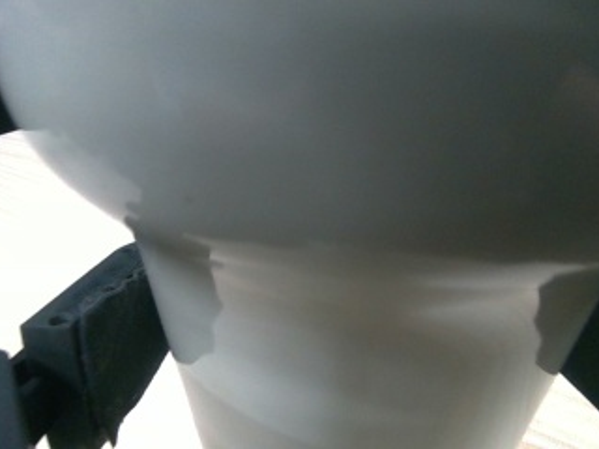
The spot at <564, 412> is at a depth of 6.6 inches.
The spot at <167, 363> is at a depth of 7.7 inches.
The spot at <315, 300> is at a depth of 2.1 inches.
